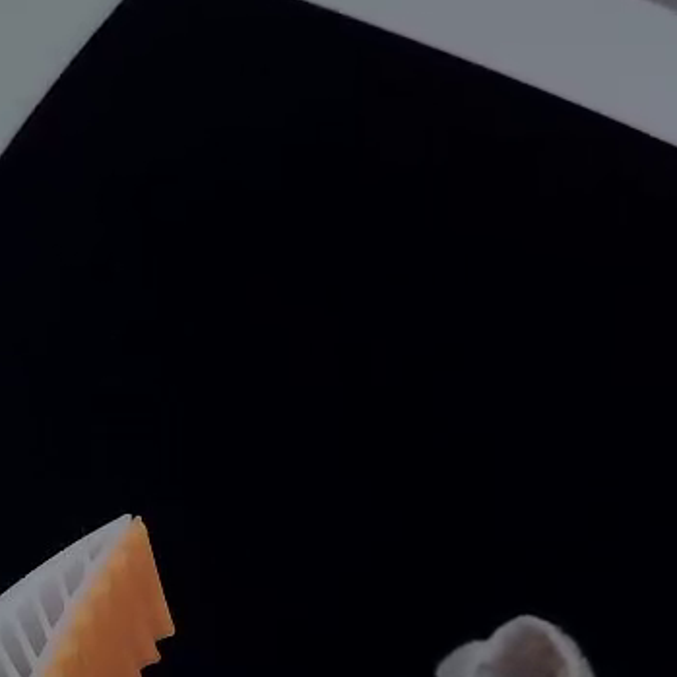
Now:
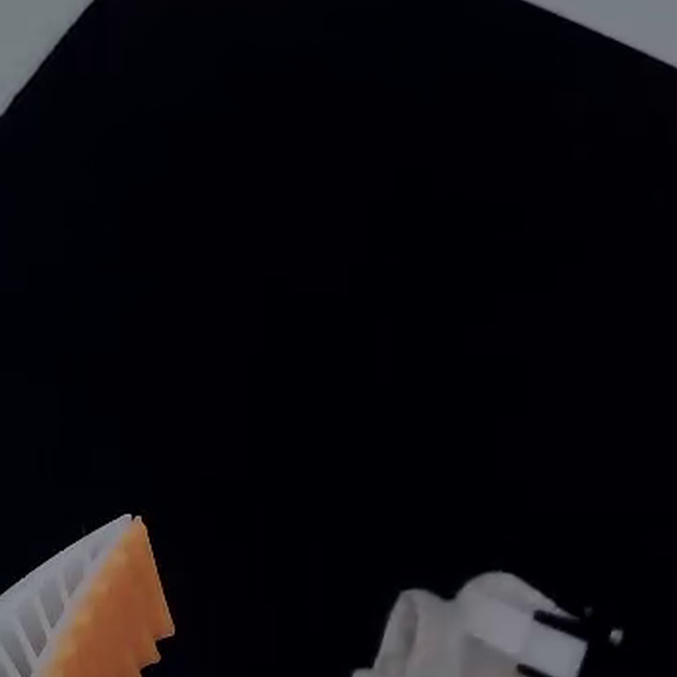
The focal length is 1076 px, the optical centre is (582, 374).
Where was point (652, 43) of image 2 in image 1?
[609, 104]
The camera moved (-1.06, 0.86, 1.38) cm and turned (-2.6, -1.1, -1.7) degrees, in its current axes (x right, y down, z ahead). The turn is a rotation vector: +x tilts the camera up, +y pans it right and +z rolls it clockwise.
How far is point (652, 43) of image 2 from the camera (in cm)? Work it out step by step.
In image 1: (609, 104)
Lens distortion: too large to triangulate
Estimated depth ≈ 84.4 cm
